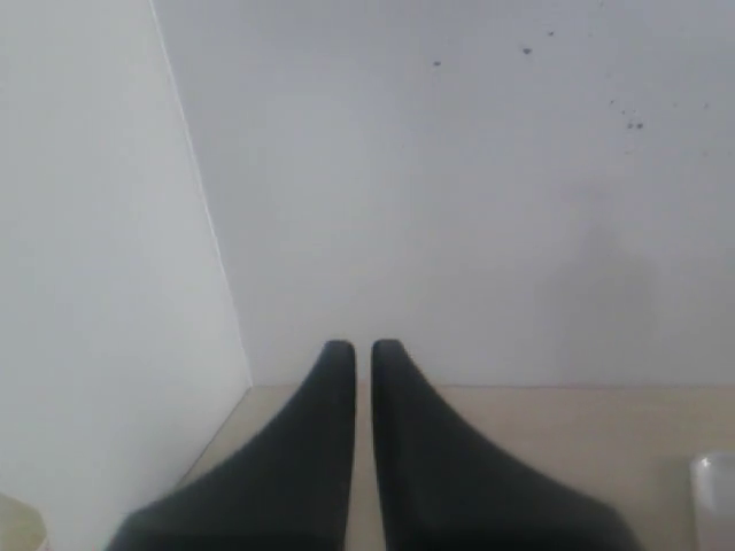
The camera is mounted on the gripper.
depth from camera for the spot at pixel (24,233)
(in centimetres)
45.3 cm
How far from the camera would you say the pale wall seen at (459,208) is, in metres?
0.660 m
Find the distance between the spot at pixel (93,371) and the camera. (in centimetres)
52.0 cm
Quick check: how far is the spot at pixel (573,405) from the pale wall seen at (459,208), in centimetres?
27.8 cm
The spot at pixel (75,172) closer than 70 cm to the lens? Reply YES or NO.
YES
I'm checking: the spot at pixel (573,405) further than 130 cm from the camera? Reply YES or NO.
NO
